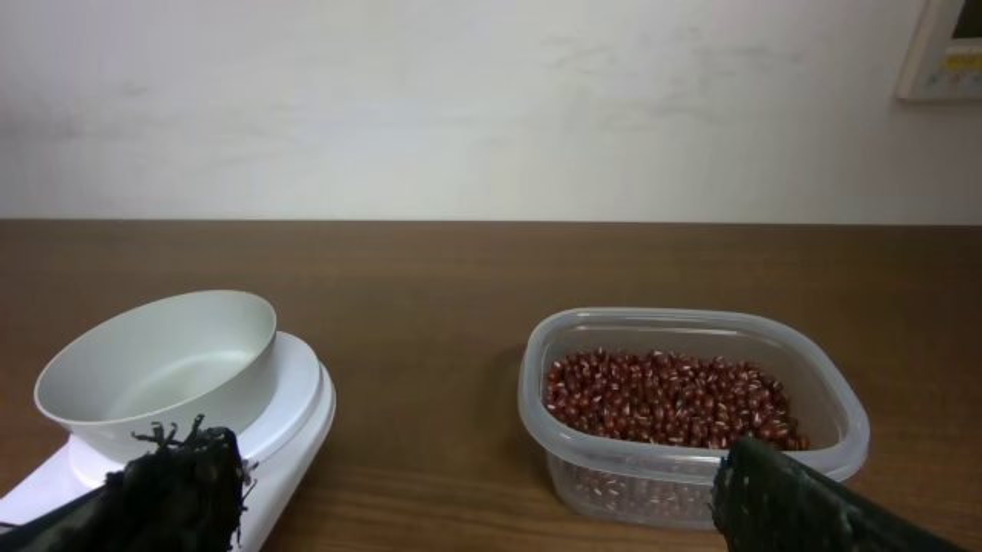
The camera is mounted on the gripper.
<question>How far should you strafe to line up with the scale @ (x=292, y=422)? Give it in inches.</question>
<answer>Left by 4.5in.</answer>
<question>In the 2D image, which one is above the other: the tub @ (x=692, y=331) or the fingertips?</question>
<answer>The tub @ (x=692, y=331).</answer>
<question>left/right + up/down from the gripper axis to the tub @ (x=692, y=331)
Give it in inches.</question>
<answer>Right by 4.9in, down by 3.4in.</answer>
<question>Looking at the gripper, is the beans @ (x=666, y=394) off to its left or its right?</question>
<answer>Right.</answer>
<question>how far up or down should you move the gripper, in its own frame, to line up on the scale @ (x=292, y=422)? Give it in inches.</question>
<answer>Down by 5.0in.</answer>
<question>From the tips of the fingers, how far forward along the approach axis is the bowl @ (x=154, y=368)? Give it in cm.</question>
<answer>19.5cm.</answer>
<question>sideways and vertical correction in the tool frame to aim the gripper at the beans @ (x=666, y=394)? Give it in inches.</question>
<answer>Right by 3.9in, down by 4.1in.</answer>
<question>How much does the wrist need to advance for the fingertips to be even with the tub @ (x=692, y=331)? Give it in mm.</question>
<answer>190mm.</answer>
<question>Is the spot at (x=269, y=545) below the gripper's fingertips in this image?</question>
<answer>Yes.</answer>
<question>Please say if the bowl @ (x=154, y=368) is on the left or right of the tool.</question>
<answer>Left.</answer>
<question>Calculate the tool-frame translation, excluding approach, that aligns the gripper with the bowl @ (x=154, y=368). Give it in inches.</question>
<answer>Left by 8.6in, down by 4.7in.</answer>
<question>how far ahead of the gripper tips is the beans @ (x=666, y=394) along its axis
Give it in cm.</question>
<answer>15.3cm.</answer>
